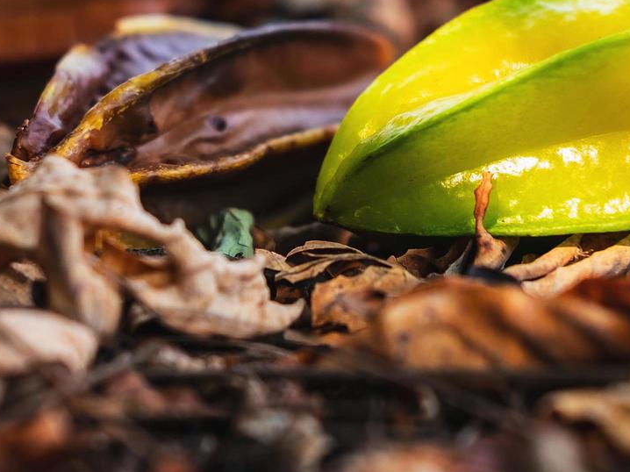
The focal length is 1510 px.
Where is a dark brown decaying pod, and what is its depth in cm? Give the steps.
Location: (223, 118)
Opposite edges: (14, 180), (393, 56)
Size in pixels = sqrt((393 - 14)**2 + (180 - 56)**2) = 399 px
Actual size ~ 6.4 cm
Distance from the camera = focal length * actual size / size in pixels = 1510 * 6.4 / 399 = 24.2 cm
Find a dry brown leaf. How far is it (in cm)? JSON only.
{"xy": [533, 325], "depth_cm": 19.9}
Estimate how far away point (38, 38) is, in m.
0.276
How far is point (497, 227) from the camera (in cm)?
22.0
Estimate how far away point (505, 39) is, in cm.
23.2
